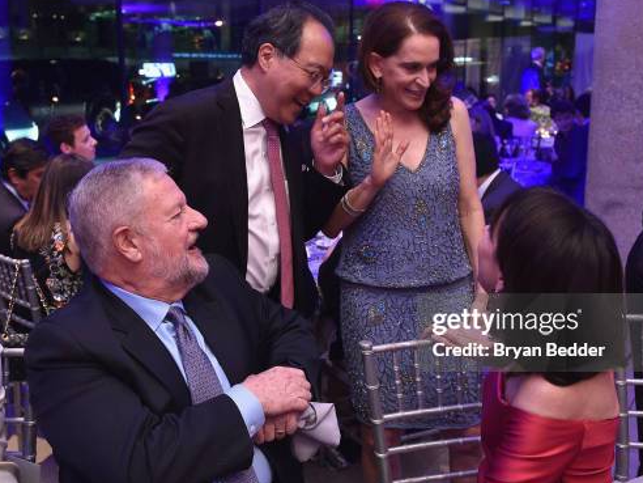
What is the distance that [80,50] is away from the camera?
6324 mm

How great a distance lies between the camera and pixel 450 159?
2244mm

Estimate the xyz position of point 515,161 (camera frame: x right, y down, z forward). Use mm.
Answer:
(2521, -1036, 9470)

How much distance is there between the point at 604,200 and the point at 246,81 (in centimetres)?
226

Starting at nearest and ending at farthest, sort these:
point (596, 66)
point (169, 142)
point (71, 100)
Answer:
point (169, 142) < point (596, 66) < point (71, 100)

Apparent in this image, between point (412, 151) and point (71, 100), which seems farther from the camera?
point (71, 100)

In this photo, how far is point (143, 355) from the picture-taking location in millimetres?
1476

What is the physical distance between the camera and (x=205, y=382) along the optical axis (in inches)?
61.4

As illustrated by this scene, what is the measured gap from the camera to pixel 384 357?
2.23 m

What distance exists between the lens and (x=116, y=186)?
1.55 m

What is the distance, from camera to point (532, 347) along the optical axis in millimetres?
1394

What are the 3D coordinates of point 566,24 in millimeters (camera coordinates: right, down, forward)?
(5632, -4987, 16690)

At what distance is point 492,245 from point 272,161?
0.94 metres

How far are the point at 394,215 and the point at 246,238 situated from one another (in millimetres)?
444

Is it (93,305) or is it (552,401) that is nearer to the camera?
(552,401)

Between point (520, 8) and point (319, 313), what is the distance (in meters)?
13.4

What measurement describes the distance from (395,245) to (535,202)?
91cm

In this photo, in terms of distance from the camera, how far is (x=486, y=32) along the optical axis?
44.3 ft

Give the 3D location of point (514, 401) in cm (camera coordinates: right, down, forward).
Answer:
(34, 29, 131)

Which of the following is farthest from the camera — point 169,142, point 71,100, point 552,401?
point 71,100

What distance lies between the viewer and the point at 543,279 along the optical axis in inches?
50.7

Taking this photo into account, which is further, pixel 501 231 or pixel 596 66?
pixel 596 66

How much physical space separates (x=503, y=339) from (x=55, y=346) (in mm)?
928
